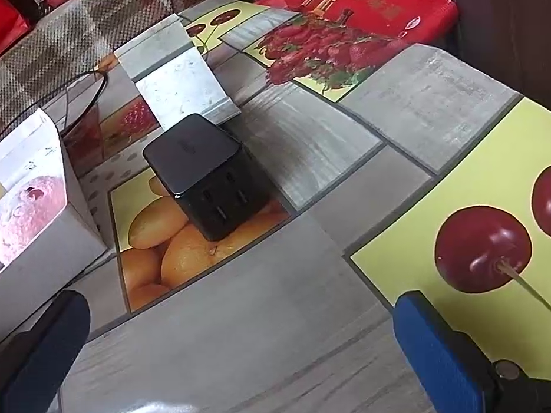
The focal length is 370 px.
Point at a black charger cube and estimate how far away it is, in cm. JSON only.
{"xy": [204, 169], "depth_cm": 16.7}
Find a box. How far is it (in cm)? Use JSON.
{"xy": [67, 244], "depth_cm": 19.6}
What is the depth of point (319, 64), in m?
0.246
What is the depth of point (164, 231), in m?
0.207
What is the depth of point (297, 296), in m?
0.142
